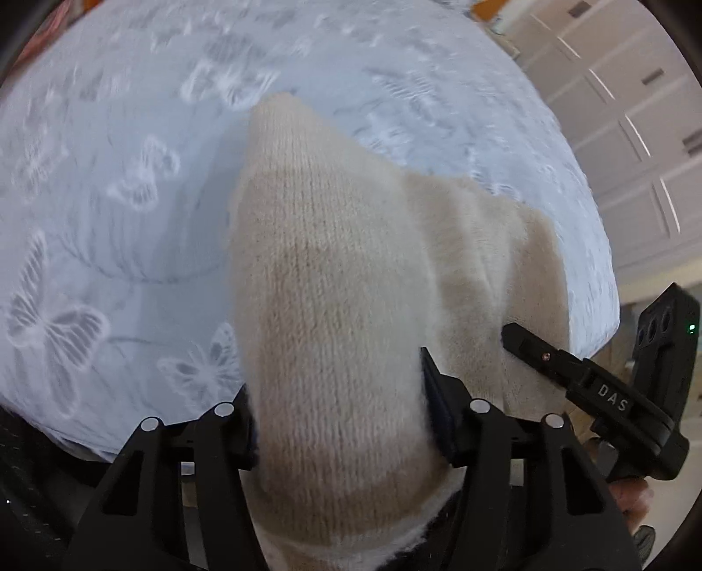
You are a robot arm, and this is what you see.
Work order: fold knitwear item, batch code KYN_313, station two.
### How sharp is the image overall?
Somewhat soft, with blur in places

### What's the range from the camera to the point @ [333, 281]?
about 9.5 cm

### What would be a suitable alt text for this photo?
A black gripper holds a cream knitted item above a pale blue cloth with white butterflies.

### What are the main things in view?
Knitted fabric item, butterfly-patterned cloth, black grippers, part of a hand, white panelled surface

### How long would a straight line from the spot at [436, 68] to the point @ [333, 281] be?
about 53.6 cm

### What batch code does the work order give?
KYN_313

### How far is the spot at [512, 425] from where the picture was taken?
about 6.5 cm

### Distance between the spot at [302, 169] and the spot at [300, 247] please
about 4.3 cm

